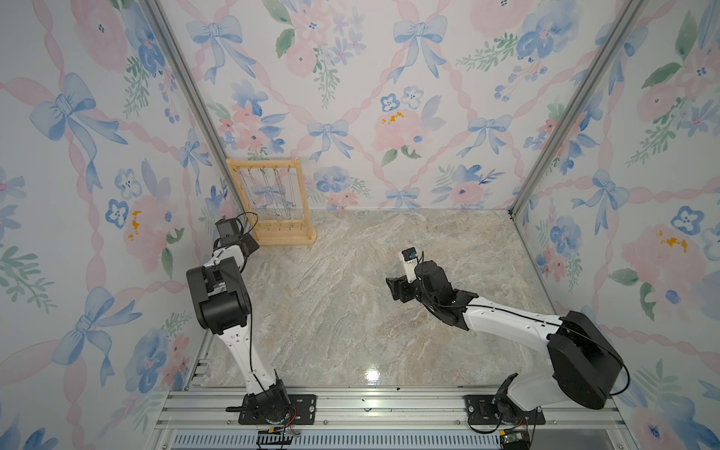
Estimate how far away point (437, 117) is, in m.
0.946
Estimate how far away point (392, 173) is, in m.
1.124
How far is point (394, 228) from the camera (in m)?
1.178
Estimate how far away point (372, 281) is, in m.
1.015
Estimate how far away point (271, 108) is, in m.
0.923
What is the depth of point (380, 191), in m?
1.192
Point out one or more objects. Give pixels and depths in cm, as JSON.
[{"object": "wooden jewelry display stand", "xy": [296, 233], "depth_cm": 112.8}]
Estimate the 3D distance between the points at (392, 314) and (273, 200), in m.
0.717
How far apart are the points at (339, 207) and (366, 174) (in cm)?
22.1
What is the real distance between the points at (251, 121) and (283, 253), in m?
0.483
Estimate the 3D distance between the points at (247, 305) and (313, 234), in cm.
59.3
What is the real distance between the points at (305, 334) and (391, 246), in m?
0.462
